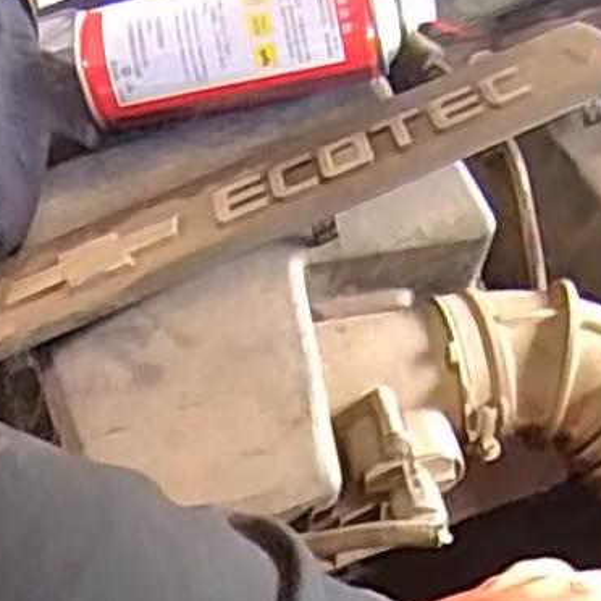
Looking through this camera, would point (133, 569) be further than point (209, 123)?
No

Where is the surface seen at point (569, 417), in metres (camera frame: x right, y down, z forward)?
(0.126, 0.055, 0.510)

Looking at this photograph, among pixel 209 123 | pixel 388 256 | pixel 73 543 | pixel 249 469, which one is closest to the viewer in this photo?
pixel 73 543

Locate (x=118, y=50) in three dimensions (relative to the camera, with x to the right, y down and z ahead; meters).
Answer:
(-0.093, -0.128, 0.549)

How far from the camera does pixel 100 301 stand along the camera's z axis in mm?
477

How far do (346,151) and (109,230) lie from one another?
0.121 metres

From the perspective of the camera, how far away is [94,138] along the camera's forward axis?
1.850 feet

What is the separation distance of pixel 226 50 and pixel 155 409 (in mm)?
191

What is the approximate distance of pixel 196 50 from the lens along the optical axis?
54.9cm

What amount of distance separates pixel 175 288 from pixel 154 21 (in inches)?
6.05

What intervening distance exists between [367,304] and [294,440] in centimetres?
10.7

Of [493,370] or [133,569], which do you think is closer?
[133,569]

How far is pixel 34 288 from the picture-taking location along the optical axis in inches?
19.28

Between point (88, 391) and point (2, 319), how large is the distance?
0.165 feet

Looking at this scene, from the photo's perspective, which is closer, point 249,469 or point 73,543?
point 73,543

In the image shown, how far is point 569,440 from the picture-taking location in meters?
0.514

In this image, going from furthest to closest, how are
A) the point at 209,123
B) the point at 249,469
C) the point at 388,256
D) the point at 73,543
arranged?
the point at 209,123 → the point at 388,256 → the point at 249,469 → the point at 73,543

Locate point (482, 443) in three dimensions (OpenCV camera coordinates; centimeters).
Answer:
(8.5, 6.7, 50.8)

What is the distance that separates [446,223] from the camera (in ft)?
1.684

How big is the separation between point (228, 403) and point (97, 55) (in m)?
0.205

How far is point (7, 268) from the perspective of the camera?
1.661 feet

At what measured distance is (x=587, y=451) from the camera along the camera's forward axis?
1.684 ft

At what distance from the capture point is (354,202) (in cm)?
50.2
